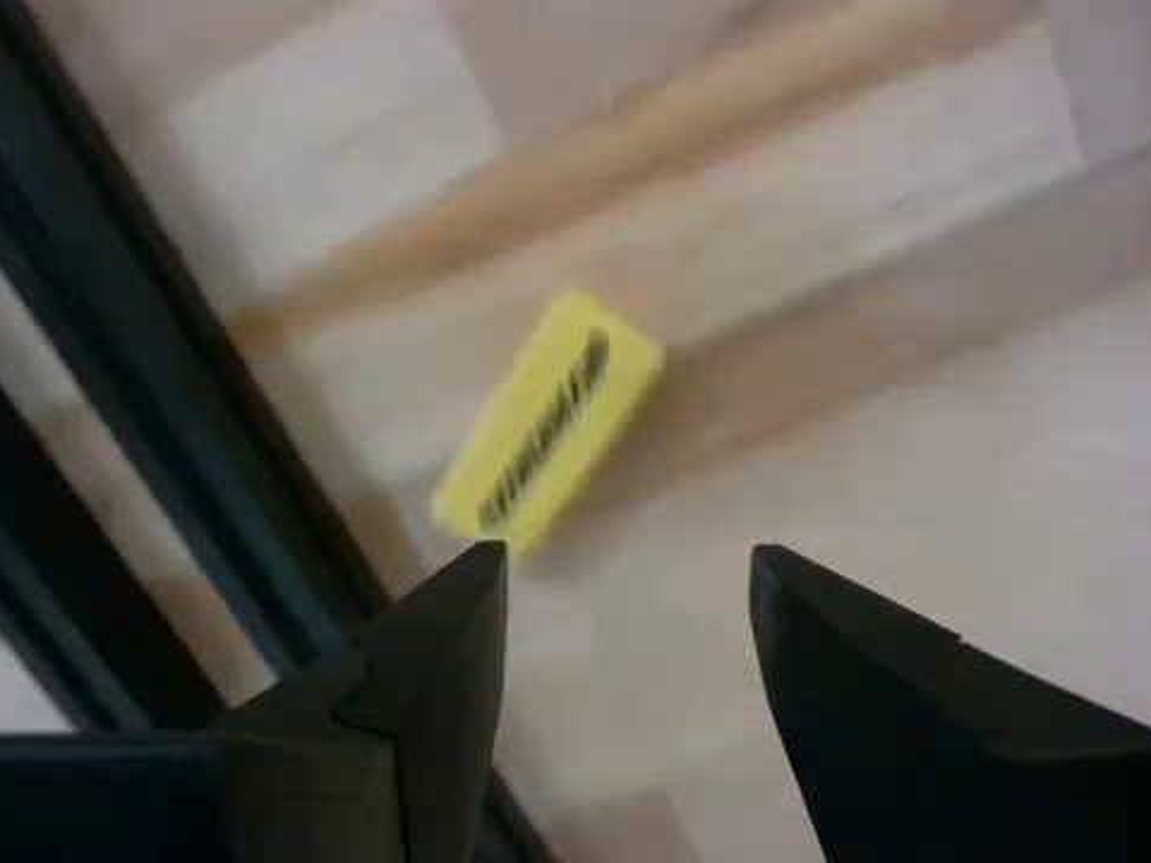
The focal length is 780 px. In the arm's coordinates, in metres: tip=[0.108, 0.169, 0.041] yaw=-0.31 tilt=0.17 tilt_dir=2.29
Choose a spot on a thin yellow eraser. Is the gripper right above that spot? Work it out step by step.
Thin yellow eraser: pixel (586, 370)
Going straight down, the gripper lands at: (645, 472)
Error right in the picture ~ -0.010 m
Error up in the picture ~ 0.022 m
Picture right, in the arm's axes = (cos(yaw), sin(yaw)) = (cos(-0.31), sin(-0.31)) = (0.952, -0.305)
Picture up, in the arm's axes = (-sin(yaw), cos(yaw)) = (0.305, 0.952)
Move = error right * picture right + error up * picture up = -0.010 * (0.952, -0.305) + 0.022 * (0.305, 0.952) = (-0.003, 0.024) m
Goal = tip + move = (0.108, 0.169) + (-0.003, 0.024) = (0.105, 0.193) m
Length of the move = sqrt((-0.003)**2 + 0.024**2) = 0.024 m
Lined up (within 0.02 m)? 0.024 >= 0.02, so no
